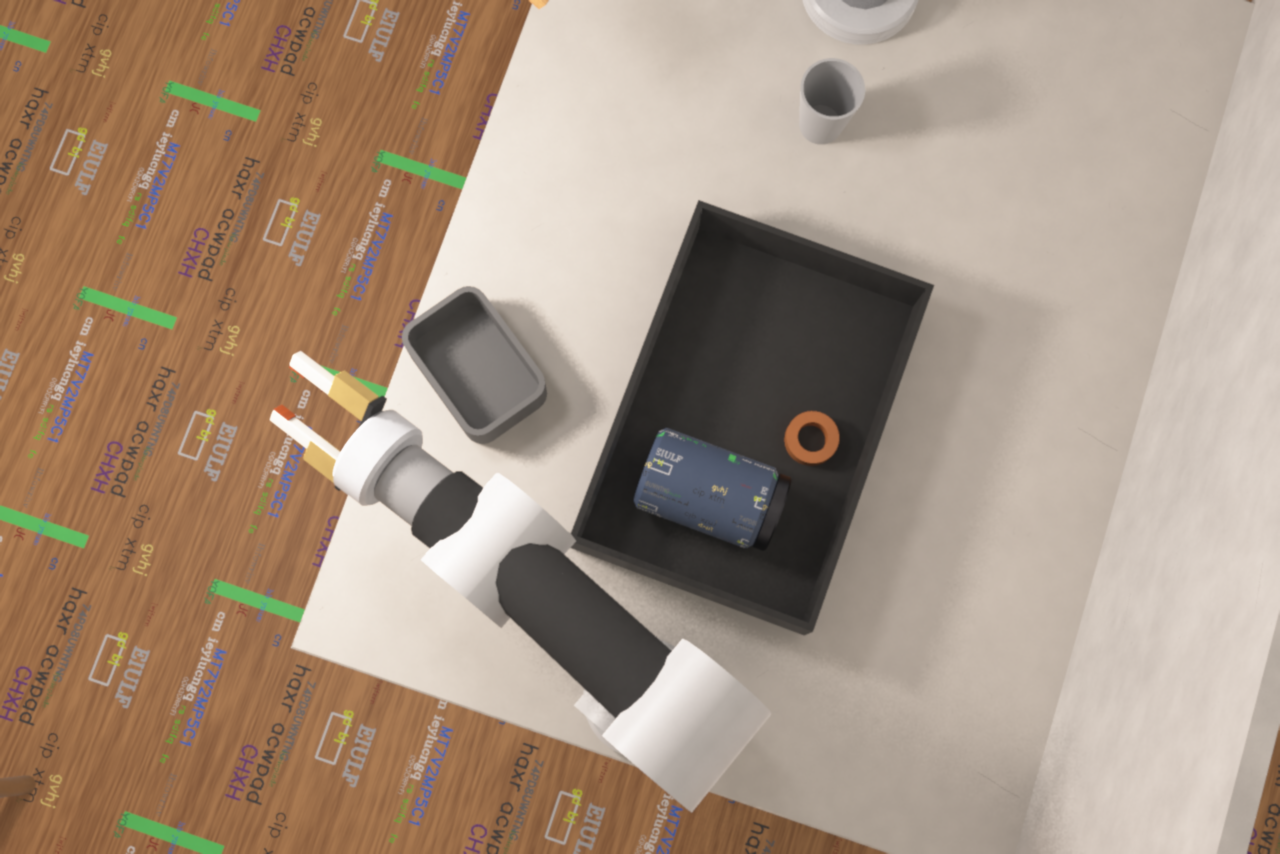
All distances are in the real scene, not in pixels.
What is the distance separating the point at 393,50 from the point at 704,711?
1.68m

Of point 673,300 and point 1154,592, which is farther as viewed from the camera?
point 673,300

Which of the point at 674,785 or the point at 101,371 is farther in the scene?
the point at 101,371

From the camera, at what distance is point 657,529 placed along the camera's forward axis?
1.63 metres

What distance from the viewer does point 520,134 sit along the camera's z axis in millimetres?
1714

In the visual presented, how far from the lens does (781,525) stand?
1637 mm

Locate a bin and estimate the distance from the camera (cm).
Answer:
[475,364], 166.3 cm

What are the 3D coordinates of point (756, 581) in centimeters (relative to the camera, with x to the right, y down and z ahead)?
(12.1, 16.1, 162.6)

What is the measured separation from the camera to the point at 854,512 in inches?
61.73

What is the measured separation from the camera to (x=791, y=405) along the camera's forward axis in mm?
1660

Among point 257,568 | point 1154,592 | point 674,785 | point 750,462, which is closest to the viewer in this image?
point 674,785

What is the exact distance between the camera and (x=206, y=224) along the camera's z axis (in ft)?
8.27

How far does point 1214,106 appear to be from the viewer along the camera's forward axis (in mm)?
1731

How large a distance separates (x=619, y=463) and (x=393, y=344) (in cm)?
93.7

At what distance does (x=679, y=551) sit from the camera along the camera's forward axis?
5.349 feet

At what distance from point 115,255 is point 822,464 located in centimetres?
138.4

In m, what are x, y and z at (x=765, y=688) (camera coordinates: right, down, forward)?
(0.129, 0.270, 1.609)

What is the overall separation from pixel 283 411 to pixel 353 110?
1.26 metres
